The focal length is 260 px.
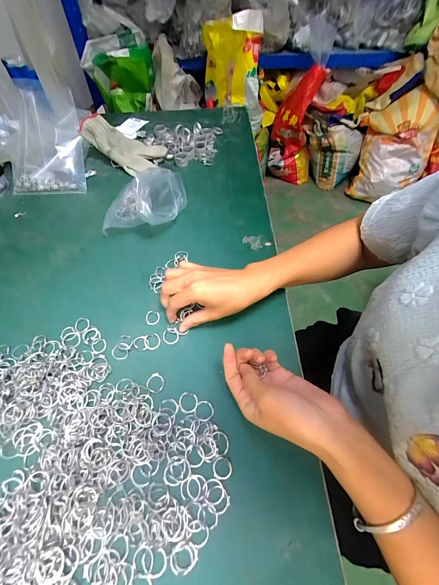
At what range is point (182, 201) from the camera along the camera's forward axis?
1.508 ft

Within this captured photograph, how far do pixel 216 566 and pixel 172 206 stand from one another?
45.4 cm

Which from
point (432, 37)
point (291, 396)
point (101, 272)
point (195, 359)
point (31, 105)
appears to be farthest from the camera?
point (432, 37)

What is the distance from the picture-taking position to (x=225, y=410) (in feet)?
0.997

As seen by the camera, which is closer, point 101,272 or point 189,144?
point 101,272

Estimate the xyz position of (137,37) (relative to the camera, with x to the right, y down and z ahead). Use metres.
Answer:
(-0.425, -1.299, 1.271)

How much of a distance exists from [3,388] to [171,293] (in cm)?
21.9

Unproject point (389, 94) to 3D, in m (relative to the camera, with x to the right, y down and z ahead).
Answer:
(0.862, -1.018, 1.379)

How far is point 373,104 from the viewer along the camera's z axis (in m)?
1.475

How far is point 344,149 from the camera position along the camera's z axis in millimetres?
1549

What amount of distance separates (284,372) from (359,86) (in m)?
1.864

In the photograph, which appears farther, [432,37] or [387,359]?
[432,37]

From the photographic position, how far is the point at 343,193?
1.615m

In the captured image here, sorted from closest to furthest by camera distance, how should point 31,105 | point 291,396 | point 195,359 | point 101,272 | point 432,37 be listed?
point 291,396
point 195,359
point 101,272
point 31,105
point 432,37

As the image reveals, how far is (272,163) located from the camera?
1.624 meters

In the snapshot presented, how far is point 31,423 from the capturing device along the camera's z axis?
0.278 meters

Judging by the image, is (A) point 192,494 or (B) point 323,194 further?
(B) point 323,194

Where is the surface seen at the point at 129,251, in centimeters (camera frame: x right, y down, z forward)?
(-15.1, -6.9, 42.0)

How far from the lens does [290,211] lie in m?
1.569

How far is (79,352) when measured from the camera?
327 millimetres

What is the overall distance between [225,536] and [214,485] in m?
0.038

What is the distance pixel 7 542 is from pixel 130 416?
0.139 meters

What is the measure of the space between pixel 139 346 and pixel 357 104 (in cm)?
183.8
